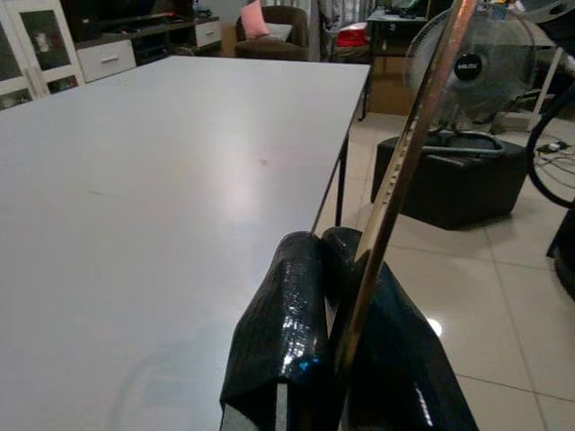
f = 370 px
**How much farther off is the point at (359, 91) than the point at (306, 256)? A rough figure will do.**
Approximately 78 cm

**How much distance lies between the point at (306, 256) and the point at (62, 380), point to point? A rough figure will do.**
Approximately 25 cm

**How far does the camera sit from the point at (244, 172)? A rough figure will do.**
Approximately 51 cm

**Estimate depth: the point at (62, 380). A rough figure will do.**
Approximately 25 cm

**Tell me the distance from the viewpoint to the point at (140, 288). A rough figure will do.**
Approximately 32 cm

**What's the camera depth reading for the point at (238, 337)? A rough figure will do.**
Approximately 6 cm

**How much is the distance from the point at (53, 391) to the point at (244, 172)? A rough figure will do.**
Approximately 33 cm

